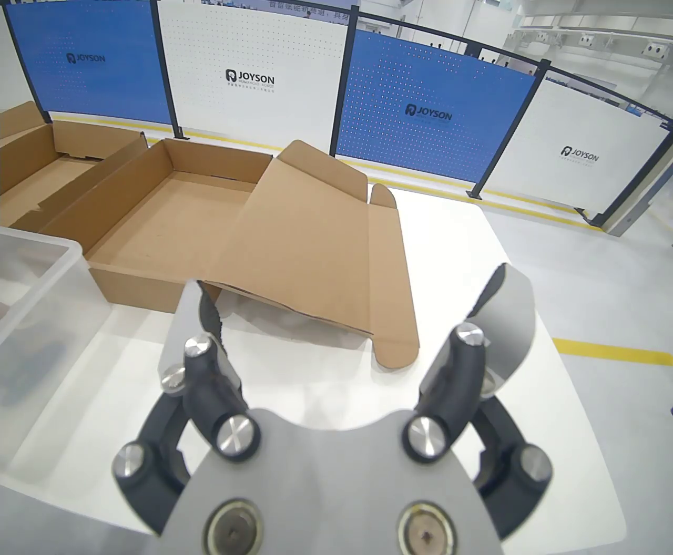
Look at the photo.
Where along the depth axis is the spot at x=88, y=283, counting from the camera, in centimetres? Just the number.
24.1

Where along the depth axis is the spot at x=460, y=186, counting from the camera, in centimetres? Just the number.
249.0

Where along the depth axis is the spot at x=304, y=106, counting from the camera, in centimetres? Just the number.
211.8

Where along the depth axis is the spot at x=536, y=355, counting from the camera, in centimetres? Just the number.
33.4

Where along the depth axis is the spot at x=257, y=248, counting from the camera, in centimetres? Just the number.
30.9

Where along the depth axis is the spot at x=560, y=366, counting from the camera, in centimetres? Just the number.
32.8

